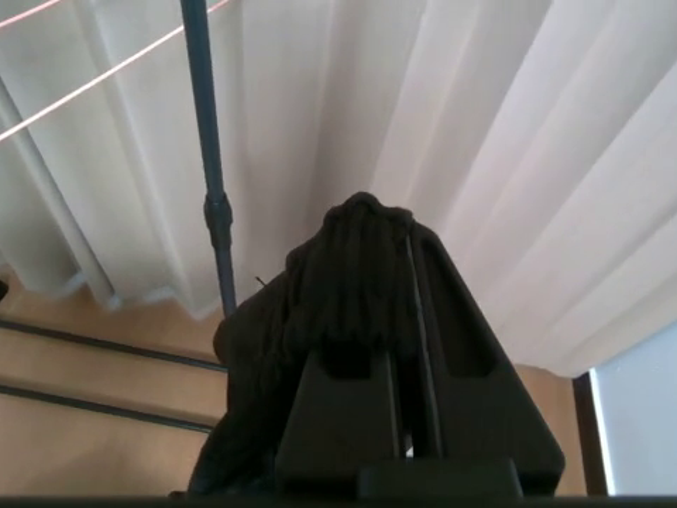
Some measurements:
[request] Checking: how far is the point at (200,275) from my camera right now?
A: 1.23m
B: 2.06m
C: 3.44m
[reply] A: 1.23m
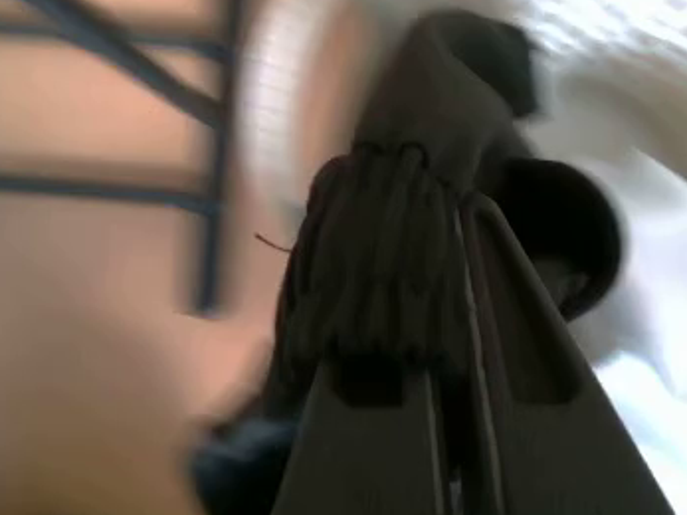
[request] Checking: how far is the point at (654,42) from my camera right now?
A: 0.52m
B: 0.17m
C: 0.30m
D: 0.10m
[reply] A: 0.52m
